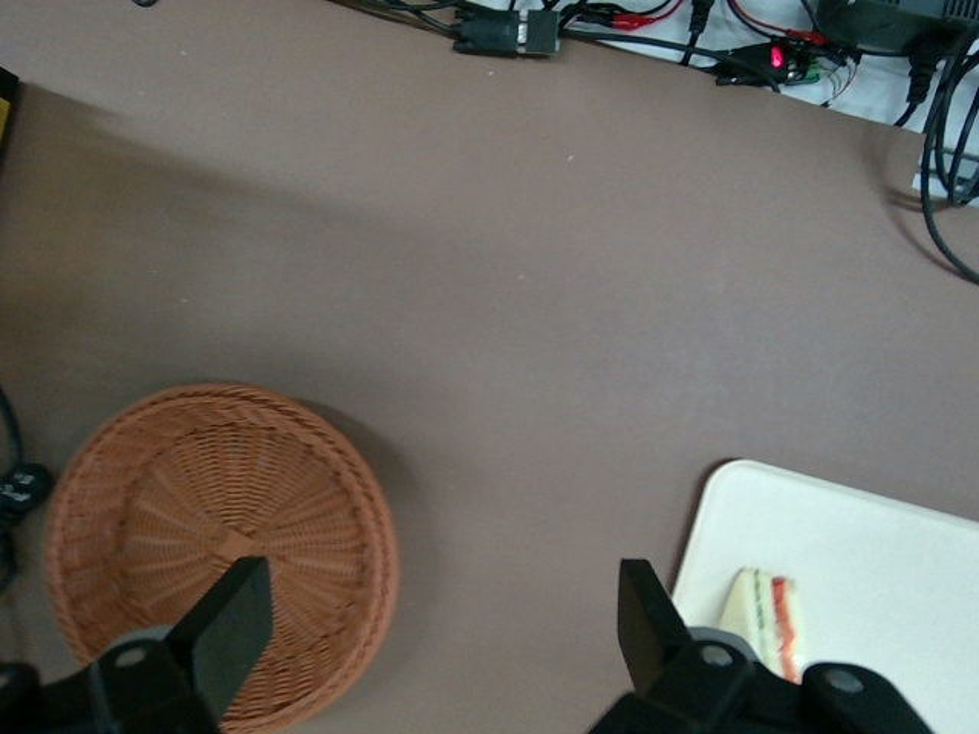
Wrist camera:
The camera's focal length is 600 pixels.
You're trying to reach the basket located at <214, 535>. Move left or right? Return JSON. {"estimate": "left"}
